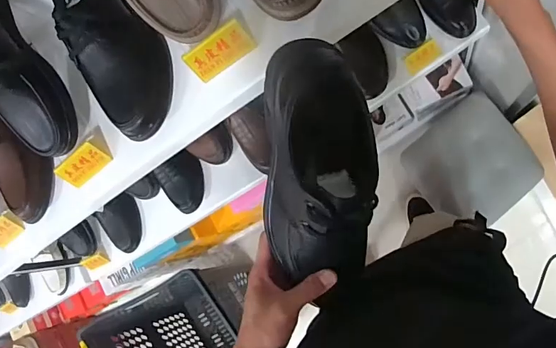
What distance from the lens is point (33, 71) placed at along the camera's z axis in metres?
0.454

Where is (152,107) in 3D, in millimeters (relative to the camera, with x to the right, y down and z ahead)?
(-141, -72, 473)

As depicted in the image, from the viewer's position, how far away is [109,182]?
536 millimetres

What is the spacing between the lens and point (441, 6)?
71.4 centimetres

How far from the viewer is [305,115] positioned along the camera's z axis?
34.9 cm

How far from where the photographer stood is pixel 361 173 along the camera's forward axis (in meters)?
0.363

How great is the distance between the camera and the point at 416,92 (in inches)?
45.24

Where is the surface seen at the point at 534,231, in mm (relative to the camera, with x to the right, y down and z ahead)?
(813, 211, 1211)

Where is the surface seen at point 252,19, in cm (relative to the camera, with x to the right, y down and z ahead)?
(-2.9, -17.3, 46.6)

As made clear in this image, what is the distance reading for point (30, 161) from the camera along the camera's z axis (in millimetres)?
529

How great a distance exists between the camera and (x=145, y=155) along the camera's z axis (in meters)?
0.516

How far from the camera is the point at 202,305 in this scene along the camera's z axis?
1.686 meters
